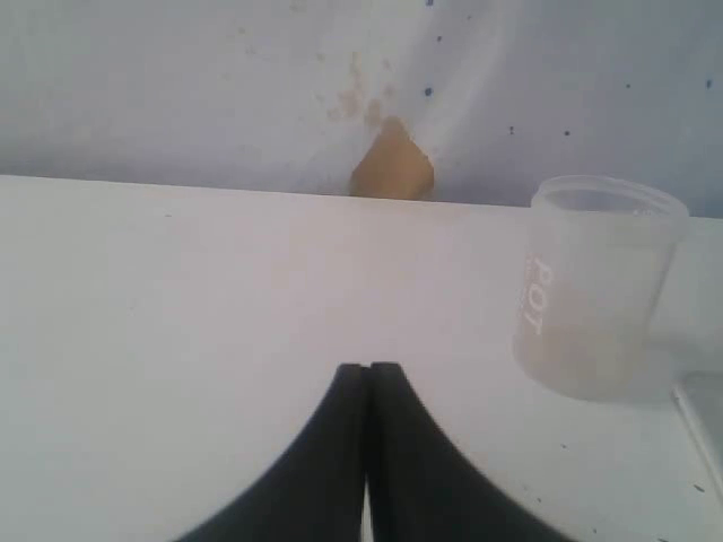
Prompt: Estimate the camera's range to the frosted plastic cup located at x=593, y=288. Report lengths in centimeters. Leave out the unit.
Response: 35.8

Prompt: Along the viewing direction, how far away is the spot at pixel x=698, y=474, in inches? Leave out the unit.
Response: 13.0

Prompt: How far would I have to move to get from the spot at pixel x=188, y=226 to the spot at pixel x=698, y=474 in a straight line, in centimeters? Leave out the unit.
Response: 47.8

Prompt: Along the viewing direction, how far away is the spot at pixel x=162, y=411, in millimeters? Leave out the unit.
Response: 359

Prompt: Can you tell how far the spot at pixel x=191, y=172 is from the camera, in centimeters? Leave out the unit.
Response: 71.2

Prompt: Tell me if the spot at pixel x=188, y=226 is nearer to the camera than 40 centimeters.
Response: No.

